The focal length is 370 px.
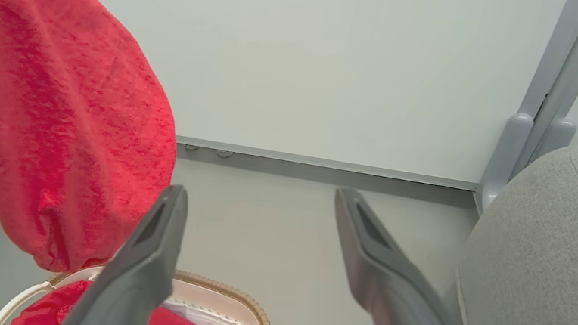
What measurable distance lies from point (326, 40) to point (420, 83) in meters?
0.179

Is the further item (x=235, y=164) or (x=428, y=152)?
(x=235, y=164)

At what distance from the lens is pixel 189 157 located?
0.910m

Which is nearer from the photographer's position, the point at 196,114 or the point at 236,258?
the point at 236,258

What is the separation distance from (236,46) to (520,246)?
0.538m

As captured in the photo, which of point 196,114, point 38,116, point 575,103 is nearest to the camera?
point 38,116

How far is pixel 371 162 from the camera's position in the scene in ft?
2.567

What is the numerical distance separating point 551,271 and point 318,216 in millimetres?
462

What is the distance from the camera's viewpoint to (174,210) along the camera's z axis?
95 millimetres

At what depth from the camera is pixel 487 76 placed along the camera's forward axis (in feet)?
2.132

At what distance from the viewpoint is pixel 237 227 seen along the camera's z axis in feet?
2.400

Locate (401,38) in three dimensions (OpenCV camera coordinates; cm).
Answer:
(18.3, -20.4, 63.8)

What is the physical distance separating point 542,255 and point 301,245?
411mm

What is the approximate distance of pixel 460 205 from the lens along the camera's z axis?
0.823 m

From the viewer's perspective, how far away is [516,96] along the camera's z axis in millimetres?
660

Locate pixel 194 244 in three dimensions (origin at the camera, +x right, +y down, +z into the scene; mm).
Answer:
(-178, 156, 686)

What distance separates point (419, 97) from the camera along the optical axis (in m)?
0.690

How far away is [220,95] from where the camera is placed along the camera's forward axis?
0.760 m

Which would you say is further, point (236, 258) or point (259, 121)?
point (259, 121)

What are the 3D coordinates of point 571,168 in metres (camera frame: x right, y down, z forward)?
(0.282, 0.006, 0.400)

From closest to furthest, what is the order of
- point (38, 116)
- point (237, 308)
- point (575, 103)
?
point (38, 116) < point (237, 308) < point (575, 103)

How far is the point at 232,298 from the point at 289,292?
0.201m

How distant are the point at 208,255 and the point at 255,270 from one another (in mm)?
92
